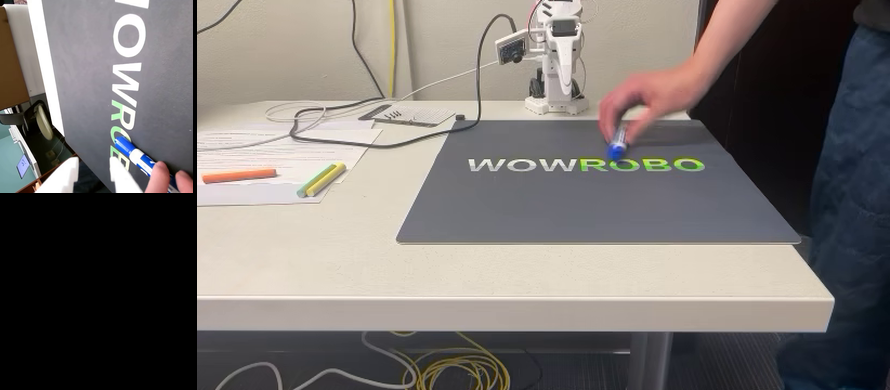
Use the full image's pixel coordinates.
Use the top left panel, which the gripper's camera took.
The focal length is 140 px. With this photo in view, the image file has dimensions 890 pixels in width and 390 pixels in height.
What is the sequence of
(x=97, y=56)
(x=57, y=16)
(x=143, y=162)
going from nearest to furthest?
1. (x=143, y=162)
2. (x=97, y=56)
3. (x=57, y=16)

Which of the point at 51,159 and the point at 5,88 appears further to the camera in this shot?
the point at 51,159

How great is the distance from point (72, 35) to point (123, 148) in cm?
18.0

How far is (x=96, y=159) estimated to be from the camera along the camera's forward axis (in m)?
0.282

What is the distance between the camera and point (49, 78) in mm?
348

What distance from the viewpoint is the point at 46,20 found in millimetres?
268

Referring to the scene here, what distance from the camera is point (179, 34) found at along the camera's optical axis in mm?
104

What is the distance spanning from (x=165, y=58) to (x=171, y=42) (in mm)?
13

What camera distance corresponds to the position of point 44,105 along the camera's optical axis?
210.8 centimetres

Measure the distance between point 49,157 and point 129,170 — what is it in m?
2.410

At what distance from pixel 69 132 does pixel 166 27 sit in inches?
12.12

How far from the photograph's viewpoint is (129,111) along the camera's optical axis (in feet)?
0.553

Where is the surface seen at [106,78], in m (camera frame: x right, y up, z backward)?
(0.014, 0.024, -0.183)

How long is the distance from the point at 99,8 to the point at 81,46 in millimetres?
60

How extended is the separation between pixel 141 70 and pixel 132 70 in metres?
0.011

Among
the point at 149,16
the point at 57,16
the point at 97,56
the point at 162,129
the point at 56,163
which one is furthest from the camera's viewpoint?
the point at 56,163

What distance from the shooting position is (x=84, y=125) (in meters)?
0.277

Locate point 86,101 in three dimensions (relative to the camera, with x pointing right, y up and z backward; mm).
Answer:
(-17, -8, -241)

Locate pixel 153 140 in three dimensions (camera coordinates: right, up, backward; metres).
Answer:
(0.064, -0.050, -0.154)

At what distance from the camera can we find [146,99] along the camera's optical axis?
144 mm

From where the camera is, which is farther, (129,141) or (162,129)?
(129,141)

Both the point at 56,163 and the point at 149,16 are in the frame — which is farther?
the point at 56,163

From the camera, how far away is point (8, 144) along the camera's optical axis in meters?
2.691
